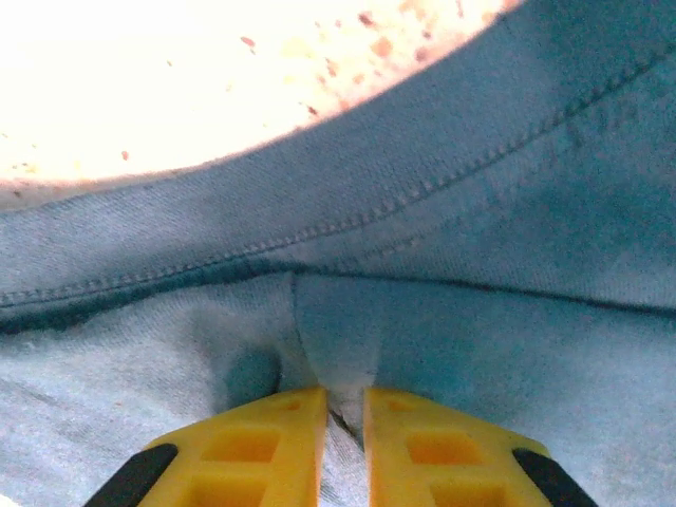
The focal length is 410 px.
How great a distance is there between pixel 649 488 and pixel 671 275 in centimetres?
6.3

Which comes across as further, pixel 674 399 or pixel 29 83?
pixel 674 399

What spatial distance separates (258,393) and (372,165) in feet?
0.18

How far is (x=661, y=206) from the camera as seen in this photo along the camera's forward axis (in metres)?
0.08

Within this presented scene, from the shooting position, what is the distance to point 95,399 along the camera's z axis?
96 mm

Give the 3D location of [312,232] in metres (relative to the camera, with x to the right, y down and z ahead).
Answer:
(-0.005, -0.004, 0.078)

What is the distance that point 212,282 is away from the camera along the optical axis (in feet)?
0.28

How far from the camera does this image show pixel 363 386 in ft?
0.30

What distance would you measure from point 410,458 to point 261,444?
1.03 inches

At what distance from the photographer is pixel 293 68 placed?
6.9 centimetres

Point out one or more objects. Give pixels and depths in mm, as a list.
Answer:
- cloth (475, 210): 77 mm

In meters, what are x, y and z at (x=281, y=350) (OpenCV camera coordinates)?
(-0.012, 0.021, 0.088)

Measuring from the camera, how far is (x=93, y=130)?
75mm

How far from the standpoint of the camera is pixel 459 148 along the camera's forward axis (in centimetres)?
7.3

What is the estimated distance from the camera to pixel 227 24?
0.218ft

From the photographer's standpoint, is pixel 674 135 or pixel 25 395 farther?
pixel 25 395

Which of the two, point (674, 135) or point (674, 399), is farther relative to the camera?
point (674, 399)

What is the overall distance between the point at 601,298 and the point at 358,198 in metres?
0.06
